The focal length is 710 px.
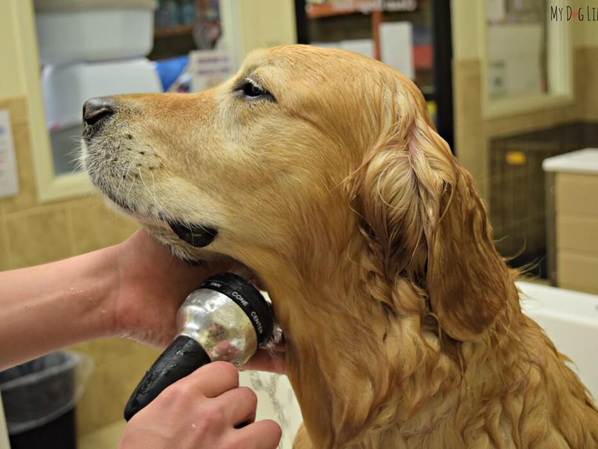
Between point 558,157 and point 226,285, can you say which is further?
point 558,157

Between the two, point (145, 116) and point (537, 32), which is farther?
point (537, 32)

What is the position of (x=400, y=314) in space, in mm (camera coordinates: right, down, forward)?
(124, 110, 871)

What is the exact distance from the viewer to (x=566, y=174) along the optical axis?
265 cm

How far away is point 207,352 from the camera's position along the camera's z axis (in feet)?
2.87

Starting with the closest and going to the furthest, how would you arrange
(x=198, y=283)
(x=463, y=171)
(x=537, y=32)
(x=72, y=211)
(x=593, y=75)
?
(x=463, y=171)
(x=198, y=283)
(x=72, y=211)
(x=593, y=75)
(x=537, y=32)

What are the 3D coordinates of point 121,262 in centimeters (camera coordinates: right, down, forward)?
(-28, 6, 112)

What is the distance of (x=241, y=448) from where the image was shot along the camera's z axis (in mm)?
784

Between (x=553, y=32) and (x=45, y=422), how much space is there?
9.27ft

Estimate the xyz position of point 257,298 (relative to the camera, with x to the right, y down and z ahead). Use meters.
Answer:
(-0.05, 0.10, 0.92)

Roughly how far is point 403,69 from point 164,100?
113 inches

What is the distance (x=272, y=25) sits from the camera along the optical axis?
2.87 metres

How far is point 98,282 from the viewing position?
3.64ft

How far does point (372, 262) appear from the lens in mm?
884

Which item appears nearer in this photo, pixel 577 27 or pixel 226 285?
pixel 226 285

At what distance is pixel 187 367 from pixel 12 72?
1.71 m

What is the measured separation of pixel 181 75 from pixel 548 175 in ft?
4.80

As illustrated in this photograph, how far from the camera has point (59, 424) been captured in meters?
2.20

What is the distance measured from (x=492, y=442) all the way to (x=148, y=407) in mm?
436

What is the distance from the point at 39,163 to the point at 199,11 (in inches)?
35.8

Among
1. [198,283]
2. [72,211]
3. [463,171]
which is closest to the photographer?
[463,171]

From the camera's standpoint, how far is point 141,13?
2.60m

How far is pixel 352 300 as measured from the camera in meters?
0.90
